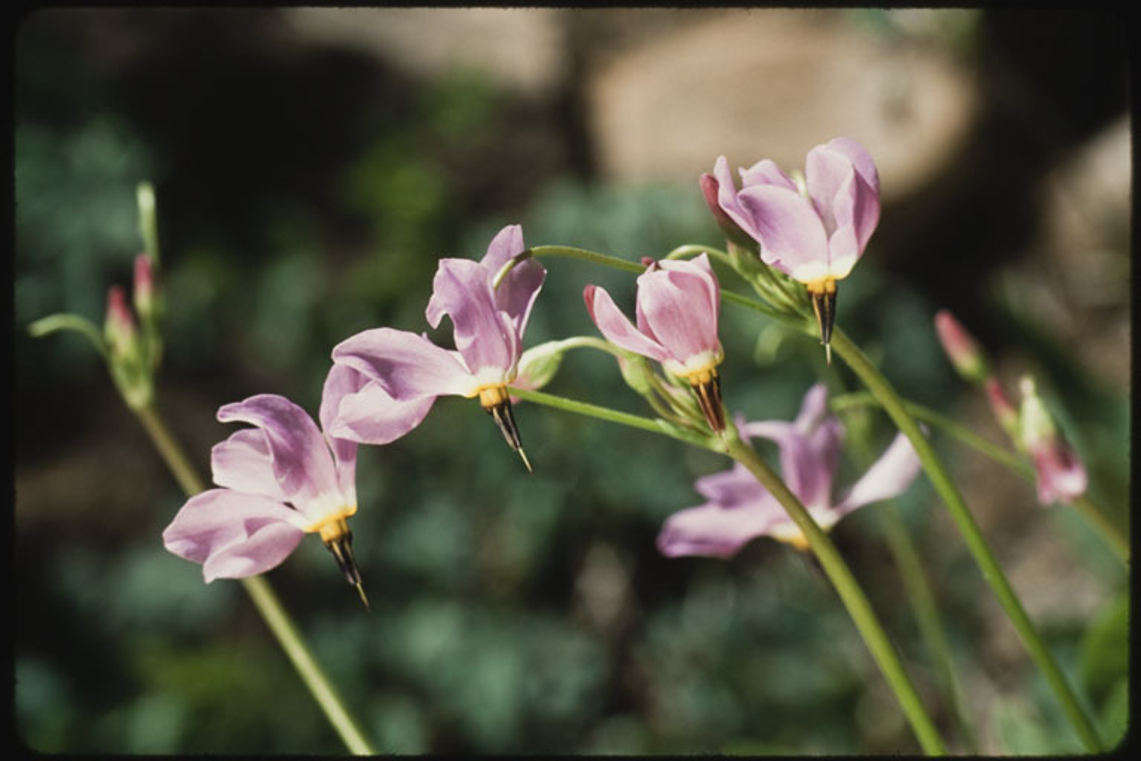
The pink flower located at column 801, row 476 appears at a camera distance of 9 inches.
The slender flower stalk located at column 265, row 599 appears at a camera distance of 8 inches.
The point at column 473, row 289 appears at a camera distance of 7 inches.
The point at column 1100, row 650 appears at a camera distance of 10 inches.
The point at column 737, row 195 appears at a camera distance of 7 inches.
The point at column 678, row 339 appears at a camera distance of 7 inches.
